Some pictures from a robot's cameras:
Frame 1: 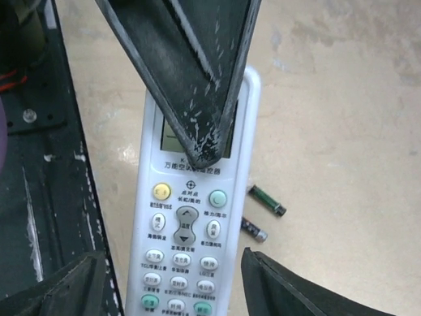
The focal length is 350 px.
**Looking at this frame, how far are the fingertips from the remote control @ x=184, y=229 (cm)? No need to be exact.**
1 cm.

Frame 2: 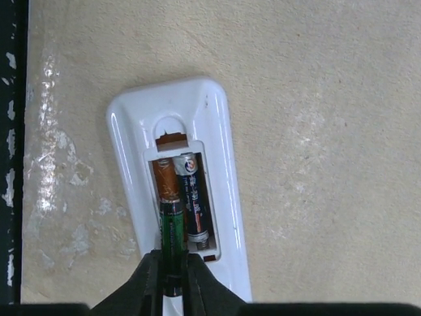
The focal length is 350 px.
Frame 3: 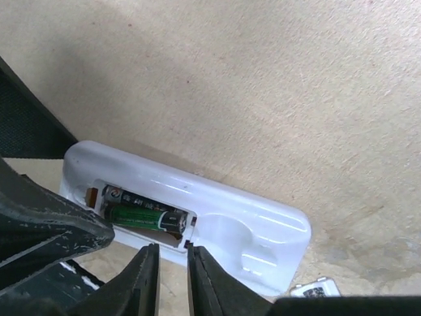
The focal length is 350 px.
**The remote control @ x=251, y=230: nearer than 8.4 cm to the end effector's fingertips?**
Yes.

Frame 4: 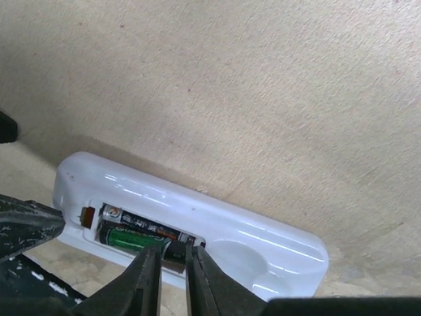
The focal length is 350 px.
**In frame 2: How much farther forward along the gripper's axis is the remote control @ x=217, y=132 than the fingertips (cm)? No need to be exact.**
3 cm.

